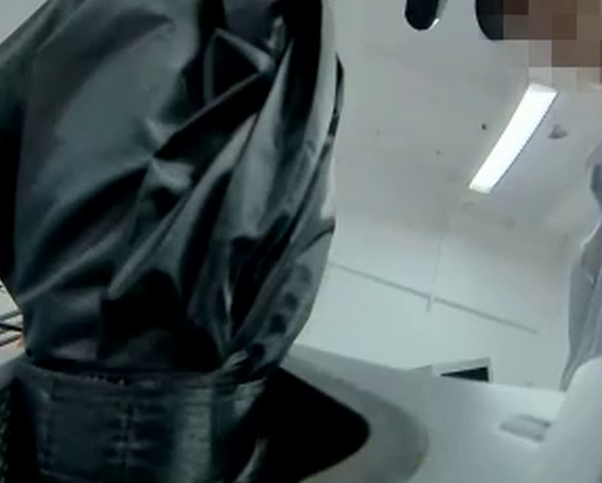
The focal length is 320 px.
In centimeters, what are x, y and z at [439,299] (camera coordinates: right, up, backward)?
(141.2, -58.4, -346.0)

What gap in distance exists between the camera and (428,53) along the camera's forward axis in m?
2.44

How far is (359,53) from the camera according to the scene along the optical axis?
8.447ft

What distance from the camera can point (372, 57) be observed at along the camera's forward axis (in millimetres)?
2620

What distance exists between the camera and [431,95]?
2.86m

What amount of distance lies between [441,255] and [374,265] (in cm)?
73.2

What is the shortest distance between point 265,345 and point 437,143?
3.76 meters

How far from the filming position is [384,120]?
3.37 m

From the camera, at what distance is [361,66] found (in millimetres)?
2716

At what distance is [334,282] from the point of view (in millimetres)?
3495

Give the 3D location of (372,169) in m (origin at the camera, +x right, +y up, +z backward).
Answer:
(0.843, 0.808, -3.851)

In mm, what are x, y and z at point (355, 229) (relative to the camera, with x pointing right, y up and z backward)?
(581, 118, -3630)

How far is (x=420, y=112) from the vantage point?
10.167 feet

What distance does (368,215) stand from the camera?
367.3cm
